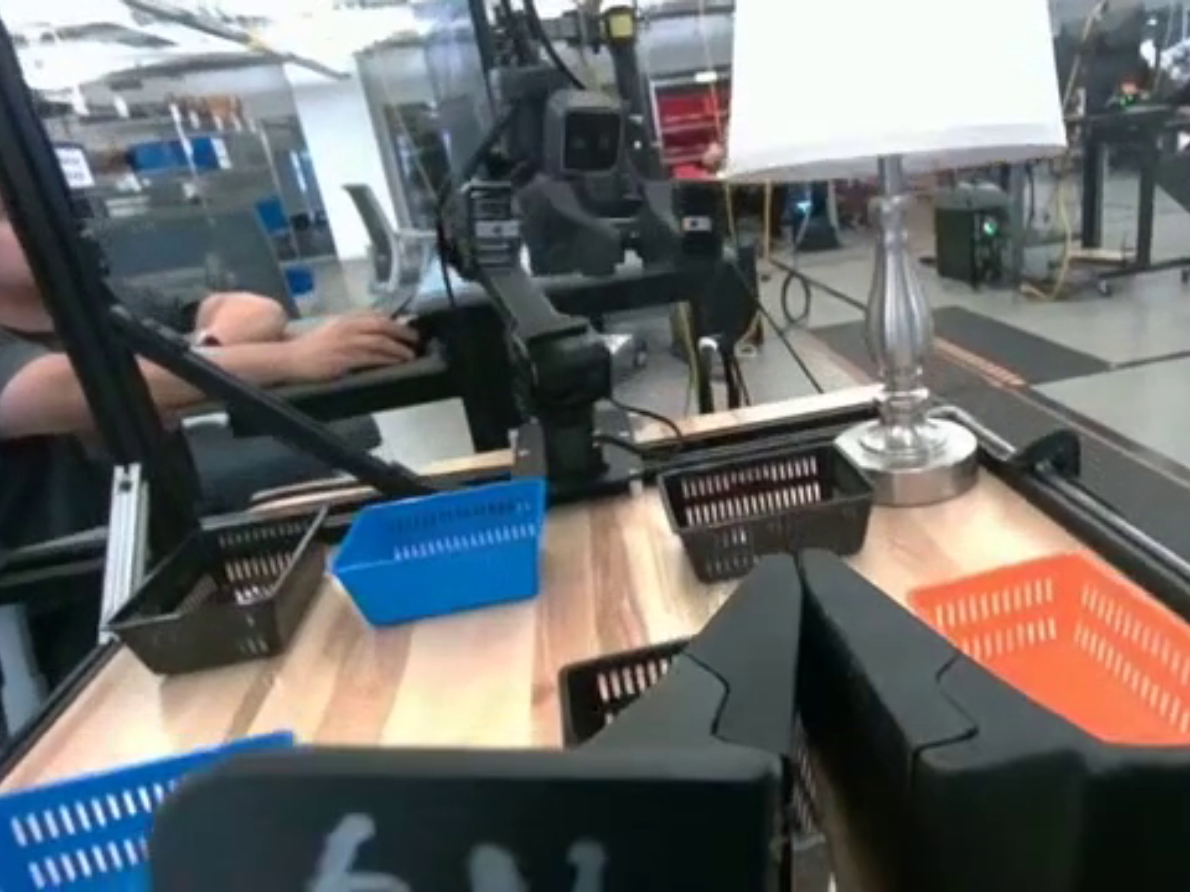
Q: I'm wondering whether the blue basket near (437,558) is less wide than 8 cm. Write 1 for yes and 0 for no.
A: 0
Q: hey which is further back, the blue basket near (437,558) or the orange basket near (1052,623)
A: the blue basket
